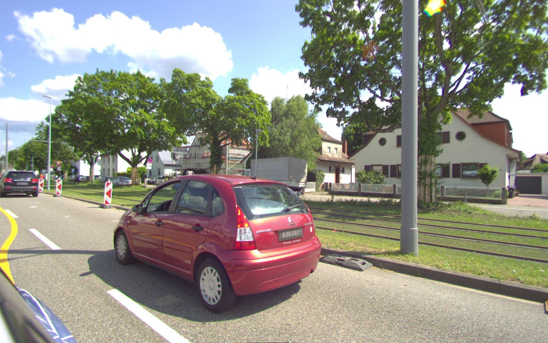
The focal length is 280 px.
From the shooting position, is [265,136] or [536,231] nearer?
[536,231]

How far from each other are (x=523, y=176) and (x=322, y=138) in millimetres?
26080

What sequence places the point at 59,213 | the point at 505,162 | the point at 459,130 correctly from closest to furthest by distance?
the point at 59,213, the point at 505,162, the point at 459,130

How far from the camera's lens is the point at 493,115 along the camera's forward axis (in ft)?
81.4

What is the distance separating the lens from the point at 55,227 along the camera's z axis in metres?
7.85

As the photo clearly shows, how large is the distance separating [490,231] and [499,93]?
24.7 ft

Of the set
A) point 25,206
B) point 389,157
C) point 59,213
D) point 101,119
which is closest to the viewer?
point 59,213

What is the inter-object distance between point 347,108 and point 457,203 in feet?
29.7

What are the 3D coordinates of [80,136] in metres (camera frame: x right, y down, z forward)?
(-30.88, -5.40, 46.56)

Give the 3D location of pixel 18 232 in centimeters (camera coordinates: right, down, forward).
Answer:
(-633, 151, 719)

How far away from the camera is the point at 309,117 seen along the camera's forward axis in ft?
103

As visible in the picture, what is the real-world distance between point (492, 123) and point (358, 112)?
1485 cm

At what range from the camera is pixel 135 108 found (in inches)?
1332

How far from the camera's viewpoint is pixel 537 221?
31.4ft

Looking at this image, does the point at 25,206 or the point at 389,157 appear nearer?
the point at 25,206

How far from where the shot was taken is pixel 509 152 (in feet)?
72.0

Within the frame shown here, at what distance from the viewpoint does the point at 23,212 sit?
11.1m

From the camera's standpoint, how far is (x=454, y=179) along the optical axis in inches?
957

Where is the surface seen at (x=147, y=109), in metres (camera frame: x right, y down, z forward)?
(-15.28, -7.44, 35.68)

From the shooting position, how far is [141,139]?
114ft

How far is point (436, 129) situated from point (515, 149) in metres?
13.5

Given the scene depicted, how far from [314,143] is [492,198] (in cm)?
1708

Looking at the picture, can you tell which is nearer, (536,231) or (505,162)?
(536,231)
